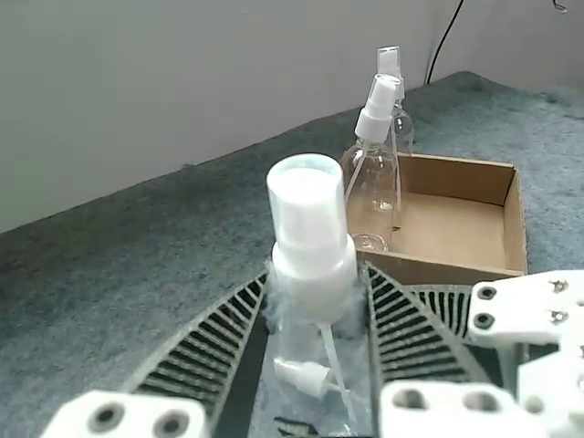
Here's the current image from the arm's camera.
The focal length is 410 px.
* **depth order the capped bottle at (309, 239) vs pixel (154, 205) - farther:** pixel (154, 205)
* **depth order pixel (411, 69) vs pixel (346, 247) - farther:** pixel (411, 69)
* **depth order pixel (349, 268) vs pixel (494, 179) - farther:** pixel (494, 179)
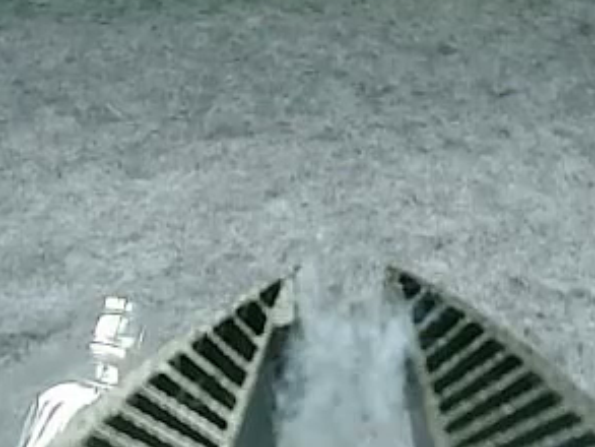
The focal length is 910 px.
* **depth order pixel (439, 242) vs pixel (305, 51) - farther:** pixel (305, 51)
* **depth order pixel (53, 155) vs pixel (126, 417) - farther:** pixel (53, 155)
